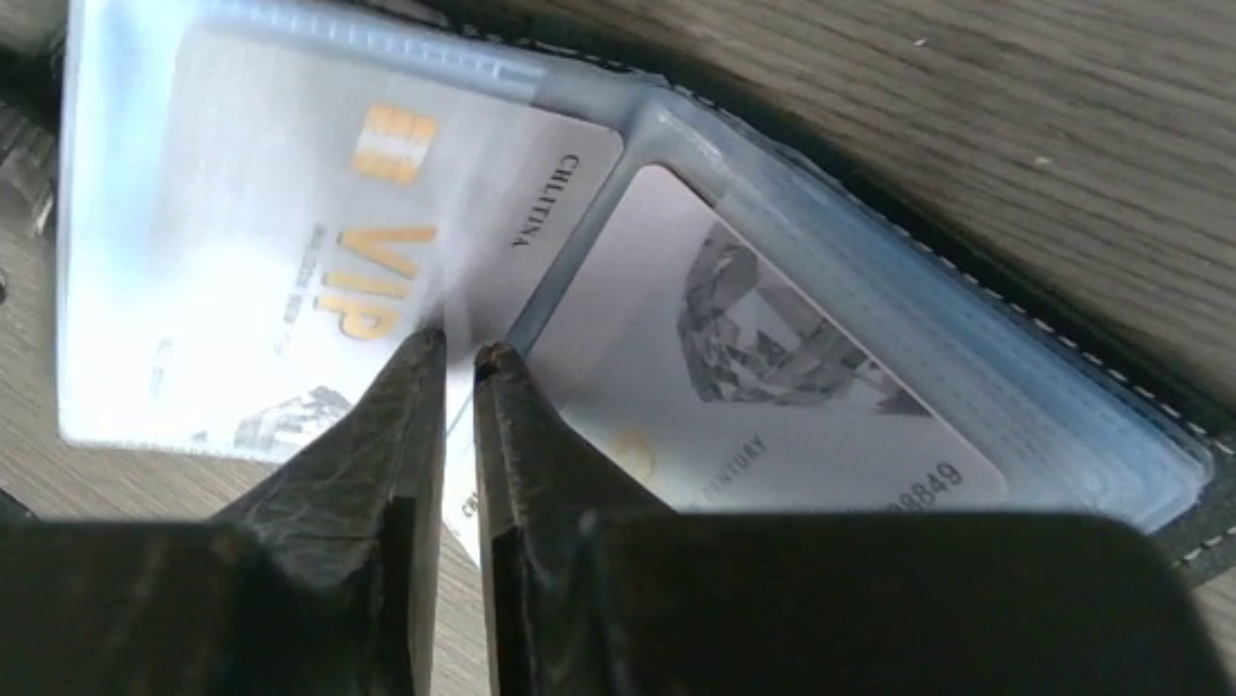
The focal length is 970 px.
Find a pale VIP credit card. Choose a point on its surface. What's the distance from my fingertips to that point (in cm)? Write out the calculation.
Where the fingertips would meet: at (457, 361), depth ≈ 14.9 cm
Pale VIP credit card: at (373, 191), depth ≈ 12.7 cm
Ahead = object depth - fingertip depth = 12.7 - 14.9 = -2.2 cm
Right of the fingertips ≈ -1.1 cm
Down from the fingertips ≈ -2.5 cm
Total distance = sqrt(ahead^2 + right^2 + down^2) = sqrt((-2.2)^2 + (-1.1)^2 + (-2.5)^2) = 3.5 cm
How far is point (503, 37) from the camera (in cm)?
12.9
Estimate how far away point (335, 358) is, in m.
0.149
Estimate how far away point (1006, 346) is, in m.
0.104
